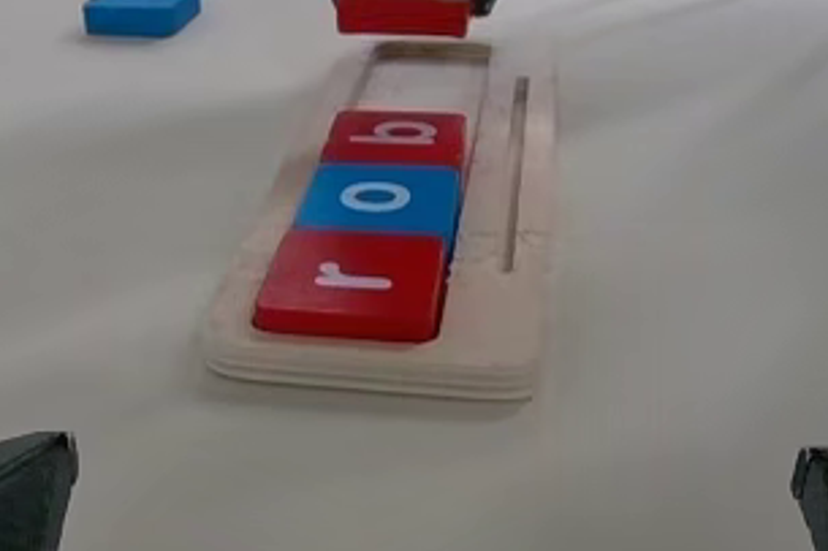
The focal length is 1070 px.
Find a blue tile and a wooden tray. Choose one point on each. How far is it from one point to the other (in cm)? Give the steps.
Blue tile: at (356, 199), depth ≈ 20.4 cm
Wooden tray: at (484, 356), depth ≈ 16.7 cm
Offset across the image ≈ 3.8 cm
Depth offset = 20.4 - 16.7 = 3.7 cm
Total distance = √(offset across the image² + depth offset²) = √(3.8² + 3.7²) = 5.3 cm
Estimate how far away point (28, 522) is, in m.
0.087
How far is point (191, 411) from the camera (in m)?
0.170
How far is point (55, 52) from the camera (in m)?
0.309
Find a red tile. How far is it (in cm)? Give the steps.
Position in the image: (335, 283)
Edges: (264, 280), (440, 290)
Apparent size = √((440 - 264)² + (290 - 280)²) = 176 px
Physical size ≈ 3.0 cm
Depth = focal length × physical size / apparent size = 1070 × 3.0 / 176 = 18.2 cm
